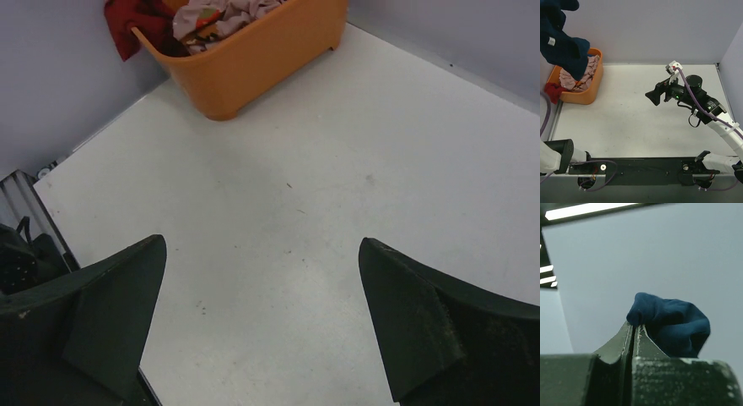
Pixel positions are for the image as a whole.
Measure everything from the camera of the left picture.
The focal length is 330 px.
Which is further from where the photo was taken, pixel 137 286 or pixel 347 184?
pixel 347 184

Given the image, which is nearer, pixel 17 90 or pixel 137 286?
pixel 137 286

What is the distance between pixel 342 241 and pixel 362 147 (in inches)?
6.64

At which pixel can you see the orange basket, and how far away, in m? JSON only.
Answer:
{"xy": [254, 59], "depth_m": 0.540}

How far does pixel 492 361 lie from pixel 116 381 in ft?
0.328

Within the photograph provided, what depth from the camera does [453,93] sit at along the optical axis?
1.858ft

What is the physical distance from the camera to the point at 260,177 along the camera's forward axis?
1.855 feet

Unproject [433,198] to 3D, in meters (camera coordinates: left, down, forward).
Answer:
(-0.245, -0.004, 0.491)

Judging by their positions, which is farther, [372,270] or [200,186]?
[200,186]

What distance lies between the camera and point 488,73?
0.573 meters

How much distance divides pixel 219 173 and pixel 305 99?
0.703 ft

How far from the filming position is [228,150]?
603 mm

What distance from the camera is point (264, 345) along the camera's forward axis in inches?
17.56

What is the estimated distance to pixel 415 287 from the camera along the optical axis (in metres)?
0.093

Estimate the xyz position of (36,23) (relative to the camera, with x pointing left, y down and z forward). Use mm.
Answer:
(391, -301, 554)

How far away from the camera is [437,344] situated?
8.2cm

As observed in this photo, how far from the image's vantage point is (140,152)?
0.645 metres

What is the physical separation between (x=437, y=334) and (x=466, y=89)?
0.610m
